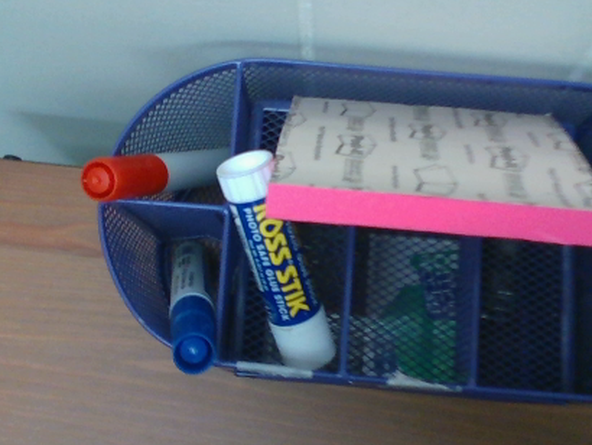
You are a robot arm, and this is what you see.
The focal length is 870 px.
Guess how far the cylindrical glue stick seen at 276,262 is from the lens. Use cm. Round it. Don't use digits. thirty centimetres
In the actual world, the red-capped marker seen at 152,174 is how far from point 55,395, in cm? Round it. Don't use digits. fifteen centimetres
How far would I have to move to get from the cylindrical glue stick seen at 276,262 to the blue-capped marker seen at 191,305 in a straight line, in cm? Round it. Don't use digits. three centimetres
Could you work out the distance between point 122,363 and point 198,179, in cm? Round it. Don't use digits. twelve centimetres
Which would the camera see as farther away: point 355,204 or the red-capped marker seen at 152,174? the red-capped marker seen at 152,174
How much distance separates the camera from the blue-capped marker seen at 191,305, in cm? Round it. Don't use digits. thirty centimetres
